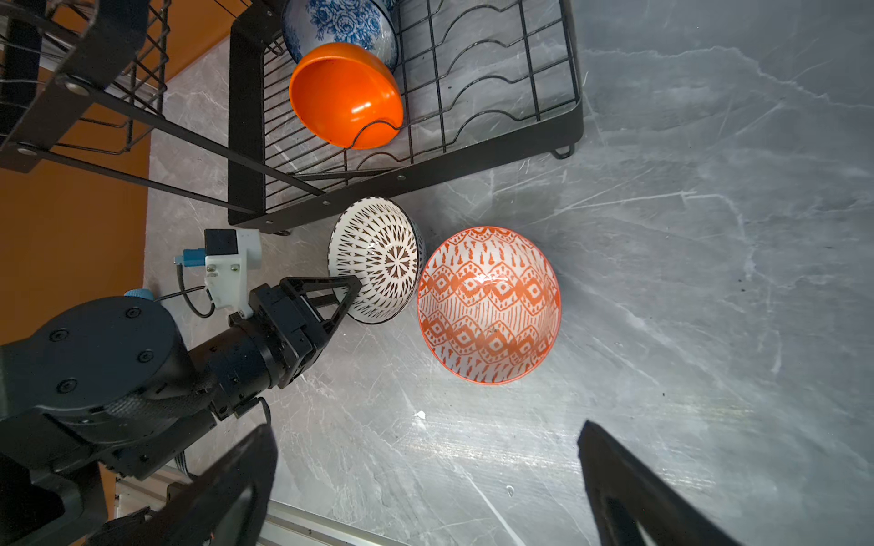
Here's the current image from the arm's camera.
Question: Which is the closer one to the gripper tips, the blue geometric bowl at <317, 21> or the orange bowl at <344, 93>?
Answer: The orange bowl.

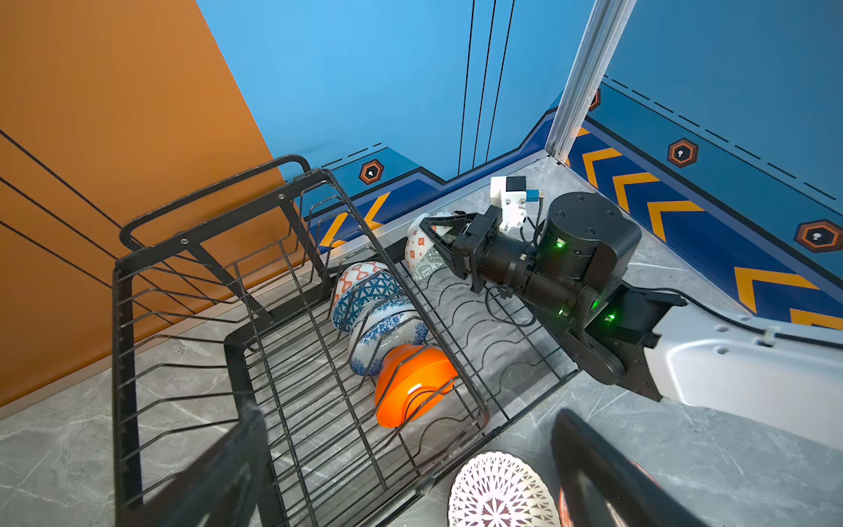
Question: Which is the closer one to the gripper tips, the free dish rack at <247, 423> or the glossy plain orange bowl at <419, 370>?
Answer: The free dish rack.

